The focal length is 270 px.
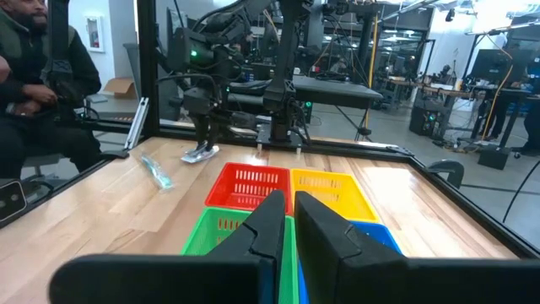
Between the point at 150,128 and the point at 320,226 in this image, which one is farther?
the point at 150,128

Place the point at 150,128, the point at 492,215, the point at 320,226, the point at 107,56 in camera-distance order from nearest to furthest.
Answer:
1. the point at 320,226
2. the point at 492,215
3. the point at 150,128
4. the point at 107,56

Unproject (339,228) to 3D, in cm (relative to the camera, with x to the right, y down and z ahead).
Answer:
(1.9, 2.0, 7.3)

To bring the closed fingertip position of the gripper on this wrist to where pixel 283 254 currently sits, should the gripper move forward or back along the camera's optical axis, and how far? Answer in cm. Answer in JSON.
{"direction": "forward", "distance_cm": 19.4}

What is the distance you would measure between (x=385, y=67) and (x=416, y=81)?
54.6cm

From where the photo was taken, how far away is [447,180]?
0.674m

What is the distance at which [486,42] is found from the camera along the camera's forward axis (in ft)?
12.709

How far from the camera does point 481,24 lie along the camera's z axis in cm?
392.9

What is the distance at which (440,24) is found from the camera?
420.6cm

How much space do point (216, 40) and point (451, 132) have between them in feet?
15.411

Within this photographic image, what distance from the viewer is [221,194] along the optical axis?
0.430 meters

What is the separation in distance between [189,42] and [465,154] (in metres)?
4.528

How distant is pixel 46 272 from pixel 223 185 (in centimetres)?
23.9

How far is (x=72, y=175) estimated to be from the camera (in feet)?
1.805

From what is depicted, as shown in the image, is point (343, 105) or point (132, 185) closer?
point (132, 185)

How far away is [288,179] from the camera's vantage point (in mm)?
462

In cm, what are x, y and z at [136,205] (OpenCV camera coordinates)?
(-21.2, 8.3, 43.7)

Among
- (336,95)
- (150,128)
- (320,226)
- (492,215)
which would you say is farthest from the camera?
(336,95)

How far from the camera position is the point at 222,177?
44.4 centimetres

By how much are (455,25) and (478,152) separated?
1.947 meters

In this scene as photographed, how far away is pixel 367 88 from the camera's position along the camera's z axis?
131.1 centimetres

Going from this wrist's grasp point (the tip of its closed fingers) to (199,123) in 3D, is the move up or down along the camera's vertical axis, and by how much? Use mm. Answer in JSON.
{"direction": "up", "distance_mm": 81}

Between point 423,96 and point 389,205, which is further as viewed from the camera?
point 423,96

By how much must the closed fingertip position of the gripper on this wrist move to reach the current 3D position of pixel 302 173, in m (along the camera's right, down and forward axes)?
(0.048, 0.017, 0.378)

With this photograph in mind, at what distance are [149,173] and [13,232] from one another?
226mm

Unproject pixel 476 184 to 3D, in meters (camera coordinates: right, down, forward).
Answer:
(2.265, 0.338, 2.970)

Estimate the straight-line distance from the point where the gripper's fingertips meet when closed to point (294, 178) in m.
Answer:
0.382
